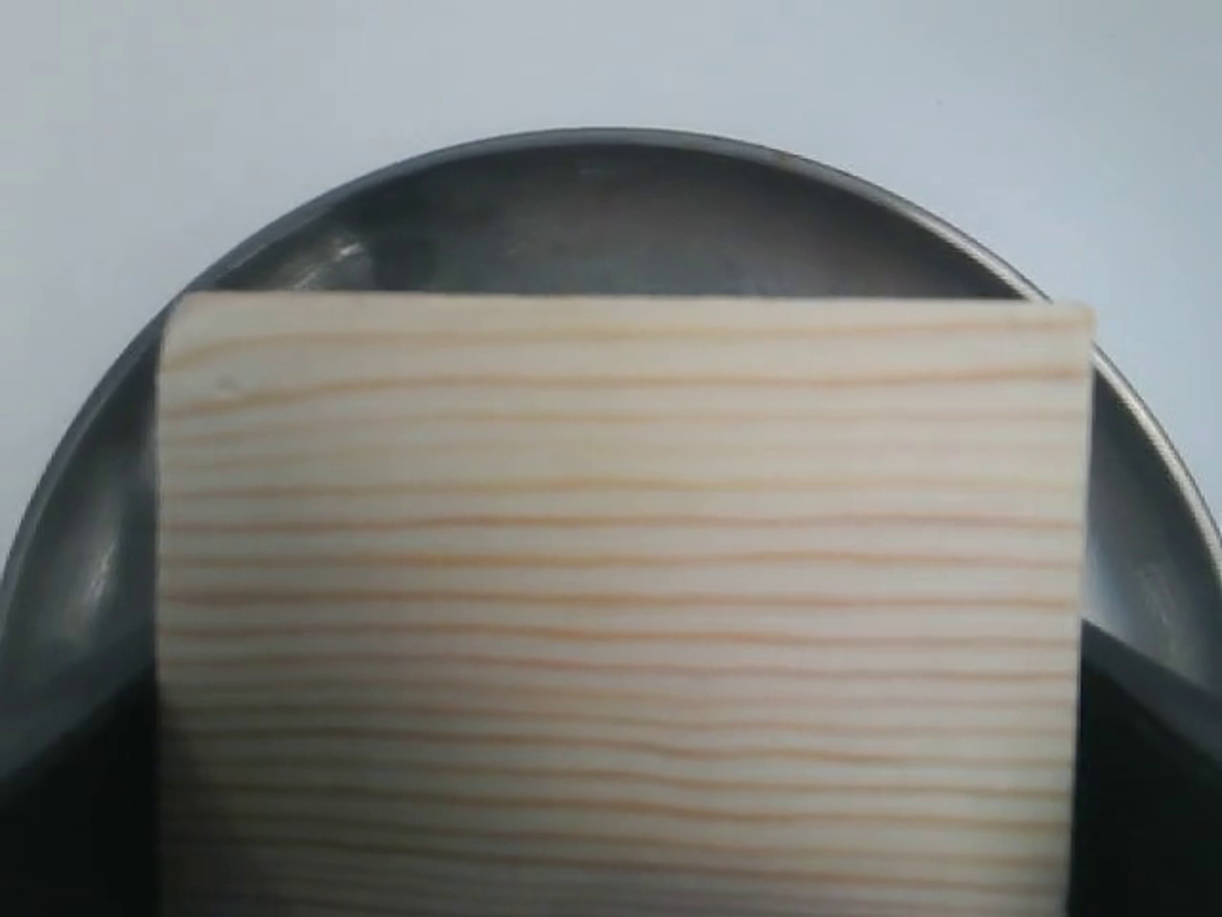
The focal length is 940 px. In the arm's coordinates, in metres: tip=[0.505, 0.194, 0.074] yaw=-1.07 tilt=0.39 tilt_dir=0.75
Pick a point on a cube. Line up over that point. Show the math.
Cube: at (619, 595)
Spot straight below the gripper: (621, 685)
Error right in the picture ≈ 0.003 m
Error up in the picture ≈ 0.019 m
Picture right, in the arm's axes = (cos(yaw), sin(yaw)) = (cos(-1.07), sin(-1.07)) = (0.480, -0.877)
Picture up, in the arm's axes = (-sin(yaw), cos(yaw)) = (0.877, 0.480)
Move = error right × picture right + error up × picture up = 0.003 × (0.480, -0.877) + 0.019 × (0.877, 0.480) = (0.018, 0.006) m
New position = tip + move = (0.505, 0.194) + (0.018, 0.006) = (0.523, 0.200) m
Distance to move = √(0.018² + 0.006²) = 0.019 m
Lined up to begin with (within 0.02 m)? 0.019 < 0.02, so yes
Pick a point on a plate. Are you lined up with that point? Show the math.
Plate: at (571, 199)
Spot straight below the gripper: (621, 685)
Error right in the picture ≈ -0.018 m
Error up in the picture ≈ 0.084 m
Picture right, in the arm's axes = (cos(yaw), sin(yaw)) = (cos(-1.07), sin(-1.07)) = (0.480, -0.877)
Picture up, in the arm's axes = (-sin(yaw), cos(yaw)) = (0.877, 0.480)
Move = error right × picture right + error up × picture up = -0.018 × (0.480, -0.877) + 0.084 × (0.877, 0.480) = (0.065, 0.056) m
New position = tip + move = (0.505, 0.194) + (0.065, 0.056) = (0.570, 0.250) m
Distance to move = √(0.065² + 0.056²) = 0.086 m
Lined up (within 0.02 m)? 0.086 ≥ 0.02, so no
